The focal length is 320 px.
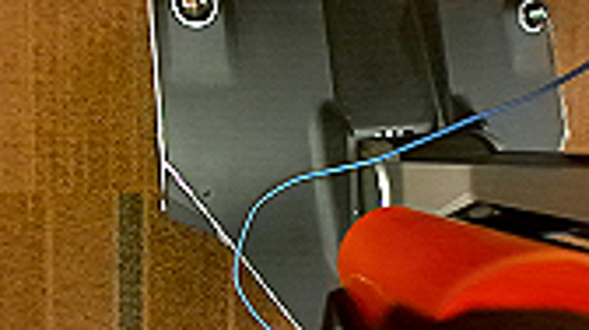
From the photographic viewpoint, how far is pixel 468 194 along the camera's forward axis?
0.257m

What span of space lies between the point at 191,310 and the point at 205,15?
23.32 inches

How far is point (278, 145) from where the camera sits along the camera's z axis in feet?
1.335

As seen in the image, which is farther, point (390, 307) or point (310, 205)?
point (310, 205)

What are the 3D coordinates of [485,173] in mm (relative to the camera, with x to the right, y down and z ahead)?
(147, 7, 244)

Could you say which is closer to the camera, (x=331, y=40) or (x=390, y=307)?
(x=390, y=307)

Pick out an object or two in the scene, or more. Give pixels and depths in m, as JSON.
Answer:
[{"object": "red bowl", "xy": [439, 265], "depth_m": 0.094}]

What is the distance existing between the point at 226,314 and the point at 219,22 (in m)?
0.600

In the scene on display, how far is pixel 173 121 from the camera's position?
1.278 feet

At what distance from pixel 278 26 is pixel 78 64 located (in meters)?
0.444

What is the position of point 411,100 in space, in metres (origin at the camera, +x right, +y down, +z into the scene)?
(0.182, -0.101, 0.492)

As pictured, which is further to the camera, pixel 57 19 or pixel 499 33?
pixel 57 19

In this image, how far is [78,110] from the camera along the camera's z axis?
62.4 centimetres

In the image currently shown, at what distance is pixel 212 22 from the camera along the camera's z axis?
40.8 cm

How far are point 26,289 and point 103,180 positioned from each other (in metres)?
0.253

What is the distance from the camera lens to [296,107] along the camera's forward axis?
0.417 metres

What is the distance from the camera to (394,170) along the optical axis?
0.338 m

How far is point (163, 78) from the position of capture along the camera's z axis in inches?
15.44
